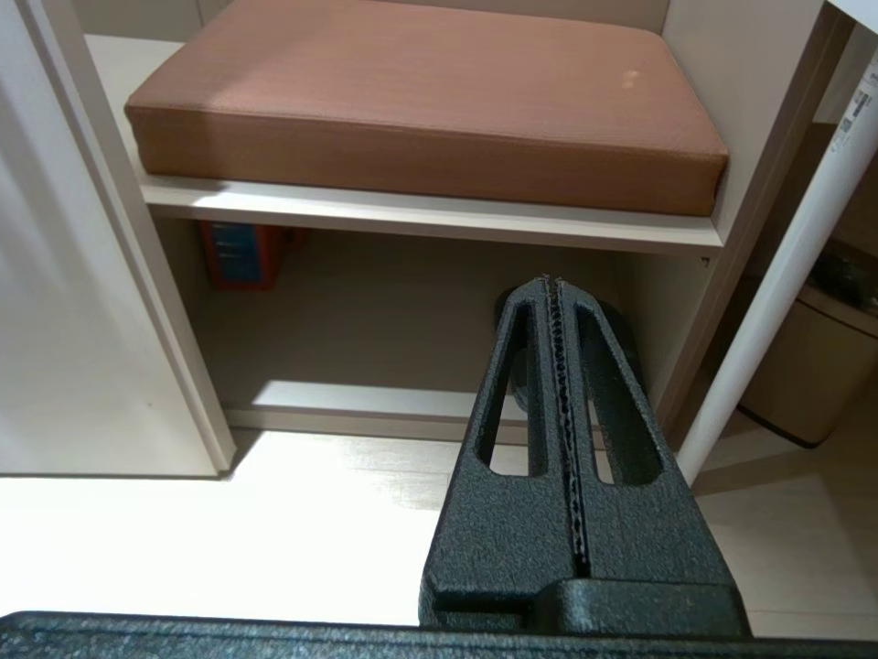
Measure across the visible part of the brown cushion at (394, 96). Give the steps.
True size: about 65.5 cm
Opposite edges: (148, 78), (709, 121)
Apparent size = sqrt((709 - 148)^2 + (121 - 78)^2) = 563 px
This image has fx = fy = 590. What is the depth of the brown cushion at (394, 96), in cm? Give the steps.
Depth = focal length * true size / apparent size = 590 * 65.5 / 563 = 68.6 cm
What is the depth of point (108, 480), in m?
0.86
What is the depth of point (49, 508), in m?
0.82
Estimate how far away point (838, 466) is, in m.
0.98
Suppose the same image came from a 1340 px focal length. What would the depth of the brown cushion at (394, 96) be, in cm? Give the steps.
Depth = focal length * true size / apparent size = 1340 * 65.5 / 563 = 155.9 cm
